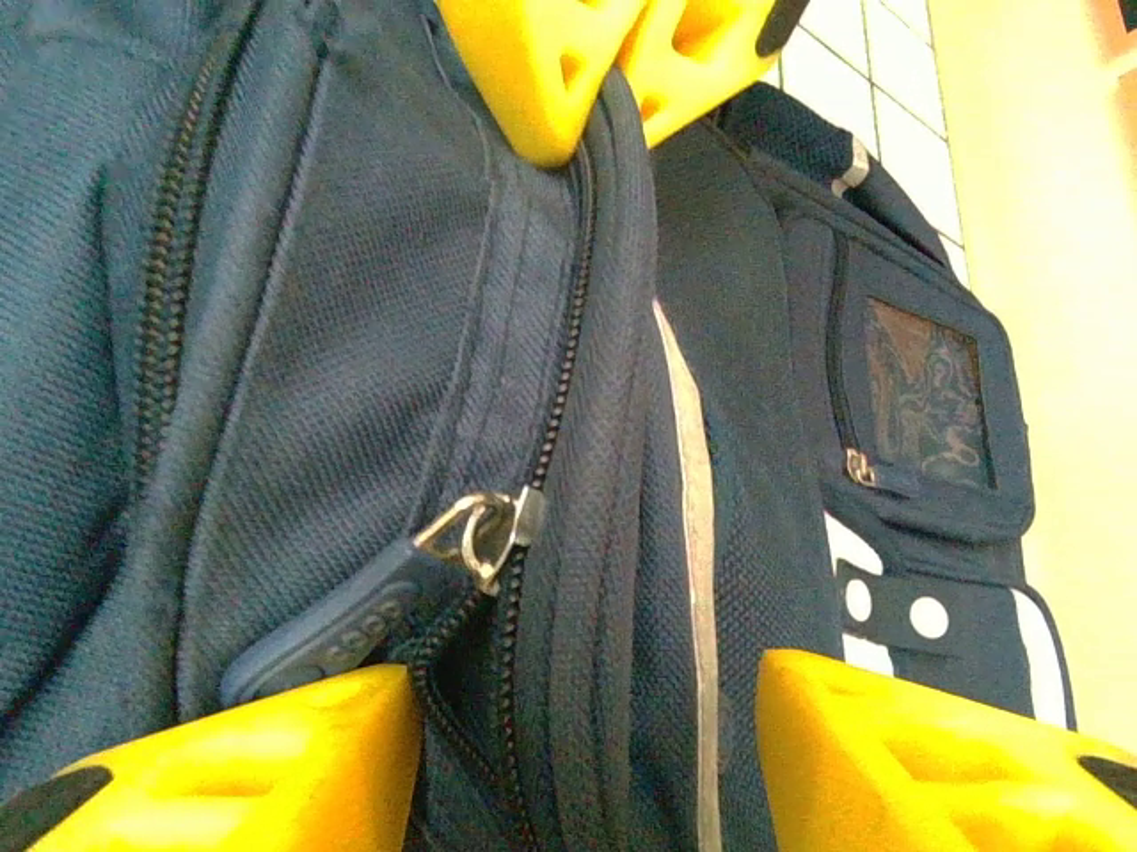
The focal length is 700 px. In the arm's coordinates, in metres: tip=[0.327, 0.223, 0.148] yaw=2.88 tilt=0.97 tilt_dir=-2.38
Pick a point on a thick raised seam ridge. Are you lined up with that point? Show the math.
Thick raised seam ridge: pixel (587, 748)
Where the gripper would land, going straight down: (583, 692)
Offset right in the picture: about -0.003 m
Offset up in the picture: about -0.006 m
Picture right, in the arm's axes = (cos(yaw), sin(yaw)) = (cos(2.88), sin(2.88)) = (-0.966, 0.259)
Picture up, in the arm's axes = (-sin(yaw), cos(yaw)) = (-0.259, -0.966)
Move = offset right * picture right + offset up * picture up = -0.003 * (-0.966, 0.259) + (-0.006) * (-0.259, -0.966) = (0.004, 0.005) m
Target = tip + move = (0.327, 0.223) + (0.004, 0.005) = (0.331, 0.228) m
Length of the move = sqrt(0.004^2 + 0.005^2) = 0.006 m
Lined up (within 0.02 m)? 0.006 < 0.02, so yes
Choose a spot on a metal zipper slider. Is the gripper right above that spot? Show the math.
Metal zipper slider: pixel (482, 535)
Where the gripper would land, going straight down: (583, 692)
Offset right in the picture: about -0.016 m
Offset up in the picture: about 0.020 m
Picture right, in the arm's axes = (cos(yaw), sin(yaw)) = (cos(2.88), sin(2.88)) = (-0.966, 0.259)
Picture up, in the arm's axes = (-sin(yaw), cos(yaw)) = (-0.259, -0.966)
Move = offset right * picture right + offset up * picture up = -0.016 * (-0.966, 0.259) + 0.020 * (-0.259, -0.966) = (0.010, -0.023) m
Target = tip + move = (0.327, 0.223) + (0.010, -0.023) = (0.337, 0.200) m
Length of the move = sqrt(0.010^2 + (-0.023)^2) = 0.025 m
Lined up (within 0.02 m)? 0.025 >= 0.02, so no
